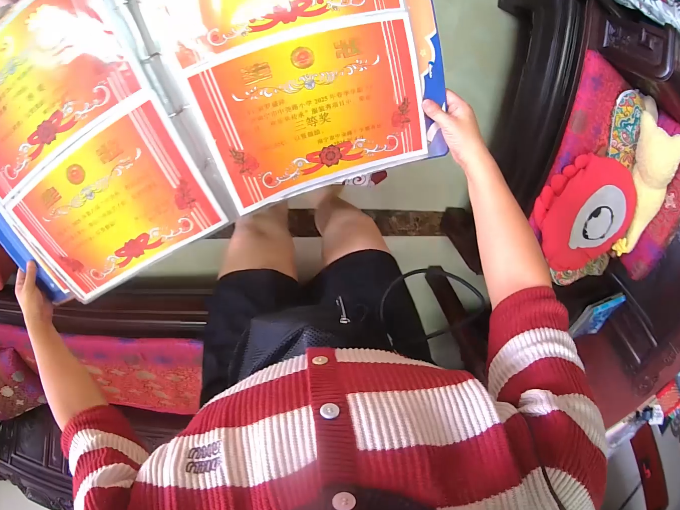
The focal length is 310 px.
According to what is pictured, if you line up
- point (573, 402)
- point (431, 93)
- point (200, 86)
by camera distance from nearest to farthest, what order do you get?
point (573, 402) < point (200, 86) < point (431, 93)

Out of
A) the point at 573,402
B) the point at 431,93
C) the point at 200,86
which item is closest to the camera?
the point at 573,402

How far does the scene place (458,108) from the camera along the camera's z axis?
377 mm

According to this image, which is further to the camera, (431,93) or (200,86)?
(431,93)

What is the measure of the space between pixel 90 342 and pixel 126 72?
82.9cm

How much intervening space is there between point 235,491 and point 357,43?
18.08 inches

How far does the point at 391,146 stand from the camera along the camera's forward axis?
423mm

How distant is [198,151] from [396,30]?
29.9 cm

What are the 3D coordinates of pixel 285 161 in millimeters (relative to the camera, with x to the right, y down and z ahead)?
(-72, -127, 403)

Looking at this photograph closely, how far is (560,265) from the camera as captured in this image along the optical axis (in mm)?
751

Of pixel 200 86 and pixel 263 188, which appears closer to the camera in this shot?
pixel 200 86

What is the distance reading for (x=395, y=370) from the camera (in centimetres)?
23.9

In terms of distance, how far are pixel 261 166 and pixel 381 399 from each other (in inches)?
12.70

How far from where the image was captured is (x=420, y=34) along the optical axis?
31.7 cm

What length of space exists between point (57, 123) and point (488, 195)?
55.4cm

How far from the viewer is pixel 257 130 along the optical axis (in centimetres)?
36.4

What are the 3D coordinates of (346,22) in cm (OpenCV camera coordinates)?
(1.5, -27.8, 29.2)

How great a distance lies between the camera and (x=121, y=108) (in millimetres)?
255

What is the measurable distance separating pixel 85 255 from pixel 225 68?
1.101ft

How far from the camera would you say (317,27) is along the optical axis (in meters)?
0.291

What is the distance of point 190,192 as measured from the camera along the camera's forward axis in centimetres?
36.4

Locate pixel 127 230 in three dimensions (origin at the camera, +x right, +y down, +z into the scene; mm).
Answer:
(-294, -34, 355)
